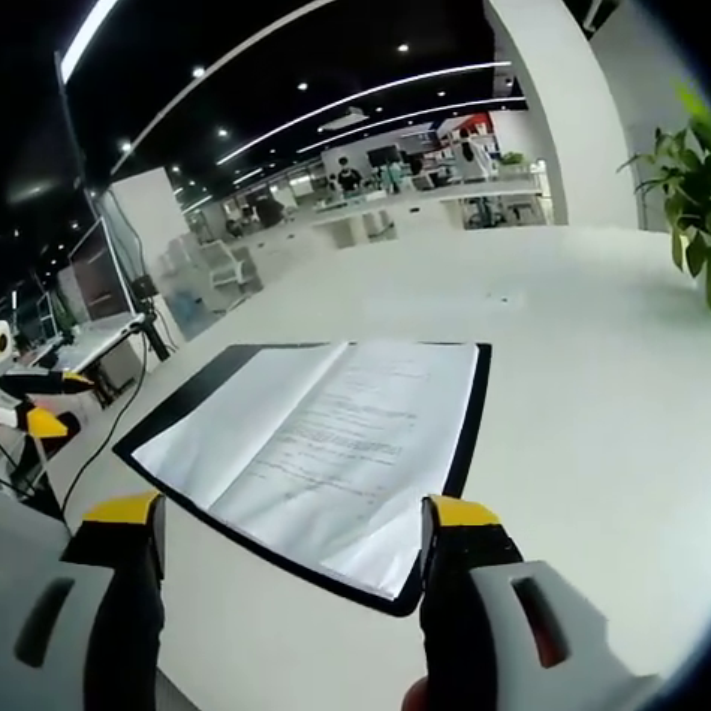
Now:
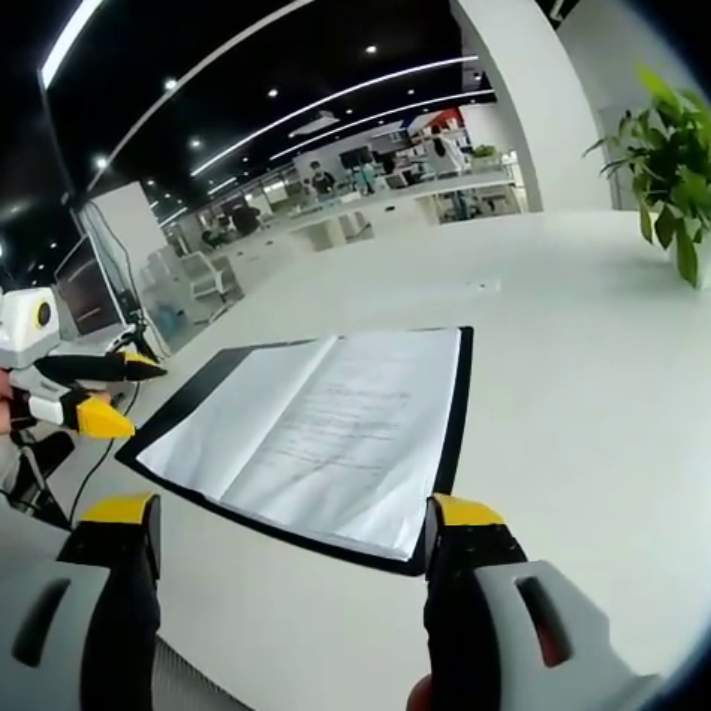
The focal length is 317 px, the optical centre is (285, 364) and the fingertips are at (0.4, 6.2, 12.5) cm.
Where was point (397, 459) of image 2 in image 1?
[396, 487]
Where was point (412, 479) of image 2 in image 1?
[409, 512]
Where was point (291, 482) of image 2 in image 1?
[282, 500]
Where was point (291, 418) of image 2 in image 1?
[289, 430]
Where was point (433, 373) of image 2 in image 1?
[444, 393]
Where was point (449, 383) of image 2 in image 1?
[461, 406]
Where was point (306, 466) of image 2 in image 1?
[299, 484]
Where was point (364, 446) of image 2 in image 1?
[362, 469]
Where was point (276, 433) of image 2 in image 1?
[272, 444]
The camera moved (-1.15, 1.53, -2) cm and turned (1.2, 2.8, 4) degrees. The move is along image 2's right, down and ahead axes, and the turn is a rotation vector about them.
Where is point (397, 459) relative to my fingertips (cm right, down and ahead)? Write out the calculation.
In image 1: (396, 487)
Lens distortion: too large to triangulate
Estimated depth ≈ 23.9 cm
Right of the camera ≈ 9.1 cm
Down from the camera ≈ 7.7 cm
From the fingertips = (right, down, depth) − fingertips = (9.1, 7.7, 23.9) − (0.4, 6.2, 12.5) = (8.7, 1.5, 11.4) cm
Between the fingers? no
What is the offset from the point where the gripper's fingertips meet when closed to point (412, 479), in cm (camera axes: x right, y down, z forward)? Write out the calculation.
In image 1: (409, 512)
Lens distortion: too large to triangulate
Estimated depth ≈ 21.4 cm
Right of the camera ≈ 9.5 cm
Down from the camera ≈ 8.7 cm
From the fingertips = (right, down, depth) − fingertips = (9.5, 8.7, 21.4) − (0.4, 6.2, 12.5) = (9.1, 2.5, 8.9) cm
Between the fingers? no
